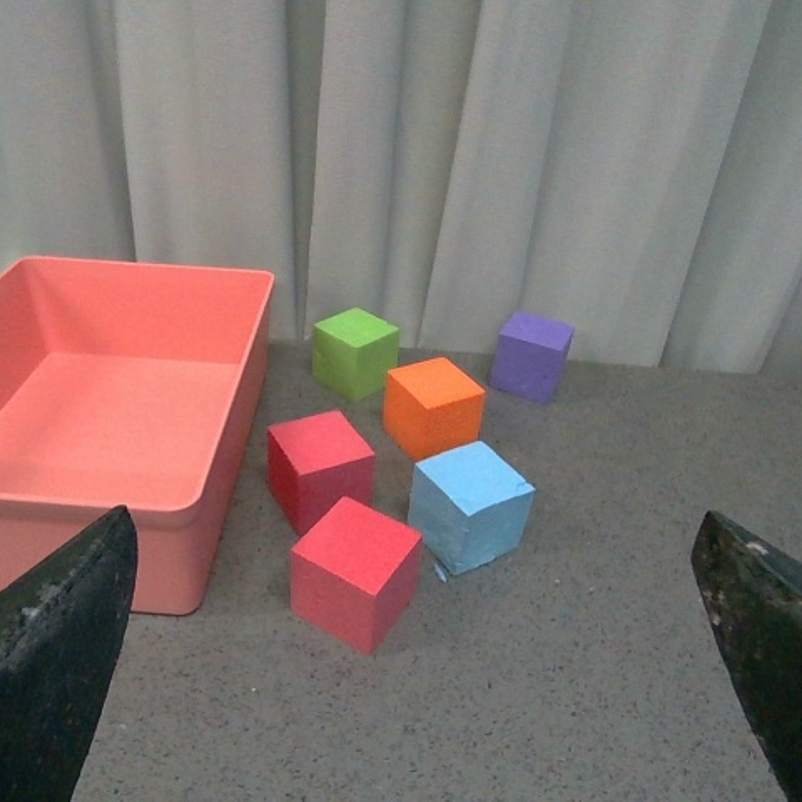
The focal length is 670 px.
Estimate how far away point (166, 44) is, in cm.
58.4
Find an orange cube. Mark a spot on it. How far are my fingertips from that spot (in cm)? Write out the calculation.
Where the fingertips would meet: at (415, 531), depth ≈ 10.2 cm
Orange cube: at (433, 408), depth ≈ 53.1 cm
Ahead = object depth - fingertip depth = 53.1 - 10.2 = 42.9 cm
Right of the fingertips ≈ 5.8 cm
Down from the fingertips ≈ -2.0 cm
Total distance = √(ahead² + right² + down²) = √(42.9² + 5.8² + (-2.0)²) = 43.3 cm
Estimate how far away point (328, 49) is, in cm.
55.8
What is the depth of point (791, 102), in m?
0.58
